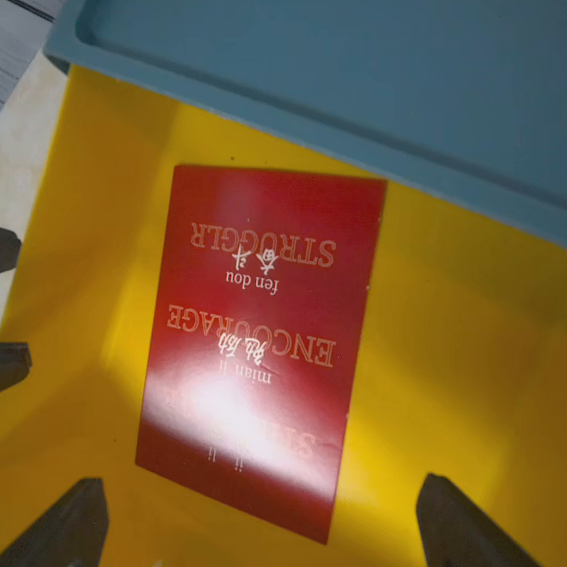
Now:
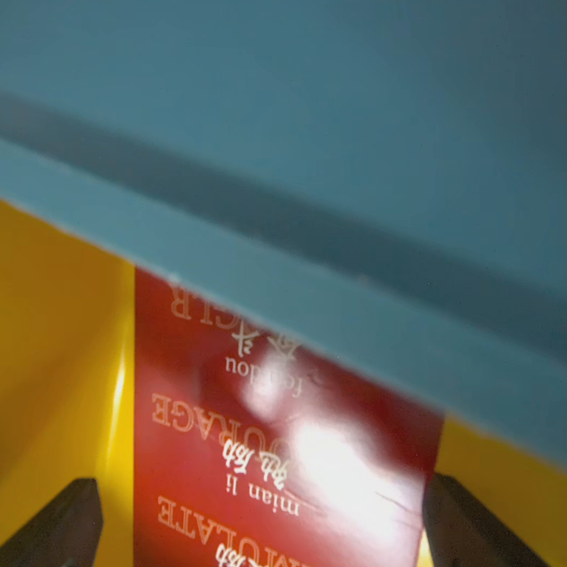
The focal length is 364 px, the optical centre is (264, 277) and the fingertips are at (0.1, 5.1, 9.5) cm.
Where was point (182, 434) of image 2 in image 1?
[188, 334]
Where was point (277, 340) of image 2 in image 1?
[262, 255]
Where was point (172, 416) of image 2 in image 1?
[182, 321]
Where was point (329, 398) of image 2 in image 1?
[295, 292]
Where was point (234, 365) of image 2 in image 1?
[232, 277]
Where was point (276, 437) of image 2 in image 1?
[258, 325]
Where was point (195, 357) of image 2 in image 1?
[203, 275]
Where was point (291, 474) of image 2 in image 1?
[267, 352]
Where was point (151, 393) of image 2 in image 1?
[168, 304]
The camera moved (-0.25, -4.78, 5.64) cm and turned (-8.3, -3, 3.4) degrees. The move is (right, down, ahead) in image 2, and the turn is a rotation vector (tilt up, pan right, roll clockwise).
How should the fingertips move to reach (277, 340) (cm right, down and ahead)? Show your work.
Same point in image 1: (262, 255)
Lens distortion: small
Corrected for the turn = (262, 255) rotated by (8.3, 3, -3.4) degrees = (278, 201)
Shift in y = 201 - 340 = -139 px
Pixels from centre = 201 - 277 = -76 px
Depth = (focal length * move down - pixels from centre * move ahead) / shift = (364 * (-4.78) - (-76) * 5.64) / (-139) = (-1739.92 - (-428.64)) / (-139) = -1311.28 / (-139) = 9.4 cm
Right of the camera = (x - centre x) * depth / focal length = (277 - 264) * 9.4 / 364 = 0.3 cm
Down from the camera = (y - centre y) * depth / focal length = (340 - 277) * 9.4 / 364 = 1.6 cm
From the fingertips = (right, down, depth) - fingertips = (0.3, 1.6, 9.4) - (0.1, 5.1, 9.5) = (0.2, -3.5, -0.1) cm
Between the fingers? no
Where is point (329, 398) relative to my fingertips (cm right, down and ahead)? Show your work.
Same point in image 1: (295, 292)
Lens distortion: small
Corrected for the turn = (295, 292) rotated by (8.3, 3, -3.4) degrees = (314, 237)
Shift in y = 237 - 398 = -161 px
Pixels from centre = 237 - 277 = -40 px
Depth = (focal length * move down - pixels from centre * move ahead) / shift = (364 * (-4.78) - (-40) * 5.64) / (-161) = (-1739.92 - (-225.6)) / (-161) = -1514.32 / (-161) = 9.4 cm
Right of the camera ~ 1.7 cm
Down from the camera ~ 2.9 cm
From the fingertips = (right, down, depth) - fingertips = (1.7, 2.9, 9.4) - (0.1, 5.1, 9.5) = (1.6, -2.2, -0.1) cm
Between the fingers? no
